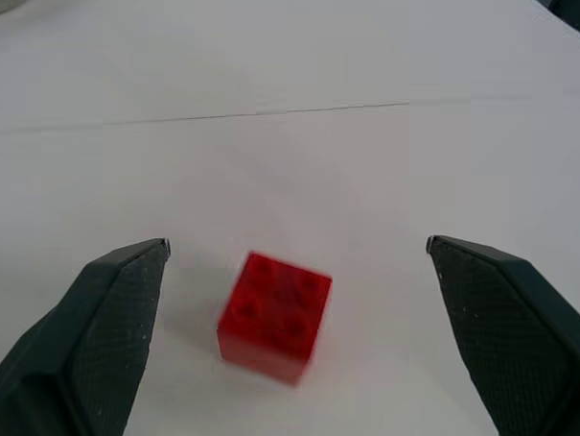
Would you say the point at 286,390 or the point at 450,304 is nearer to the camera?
the point at 450,304

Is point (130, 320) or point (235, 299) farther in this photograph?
point (235, 299)

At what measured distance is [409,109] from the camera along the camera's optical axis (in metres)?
0.253

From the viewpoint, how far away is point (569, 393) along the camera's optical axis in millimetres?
58

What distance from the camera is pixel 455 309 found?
90mm

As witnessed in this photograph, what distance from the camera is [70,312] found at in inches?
2.44

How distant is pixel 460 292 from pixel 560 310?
0.025m

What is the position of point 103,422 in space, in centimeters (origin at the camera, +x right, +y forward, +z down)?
(-3.2, 6.3, 3.5)

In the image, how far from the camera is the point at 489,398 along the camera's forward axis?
76 mm

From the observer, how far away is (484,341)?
77 millimetres

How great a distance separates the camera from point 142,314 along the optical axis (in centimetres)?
8.3

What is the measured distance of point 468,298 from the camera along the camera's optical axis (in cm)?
8.4

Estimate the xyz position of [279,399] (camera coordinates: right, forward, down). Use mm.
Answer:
(-4, 132, 63)

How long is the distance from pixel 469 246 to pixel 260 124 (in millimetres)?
170

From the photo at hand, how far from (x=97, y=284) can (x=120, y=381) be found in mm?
19

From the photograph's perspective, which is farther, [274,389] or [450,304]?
[274,389]

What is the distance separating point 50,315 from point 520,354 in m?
0.081

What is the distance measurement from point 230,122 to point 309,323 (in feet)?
0.495

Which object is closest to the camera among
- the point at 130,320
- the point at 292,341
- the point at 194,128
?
the point at 130,320

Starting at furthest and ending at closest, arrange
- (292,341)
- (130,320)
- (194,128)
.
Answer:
1. (194,128)
2. (292,341)
3. (130,320)

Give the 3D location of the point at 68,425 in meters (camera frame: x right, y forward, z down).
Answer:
(-0.034, 0.057, 0.032)

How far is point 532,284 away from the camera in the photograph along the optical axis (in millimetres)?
69

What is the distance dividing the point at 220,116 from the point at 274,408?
0.172m
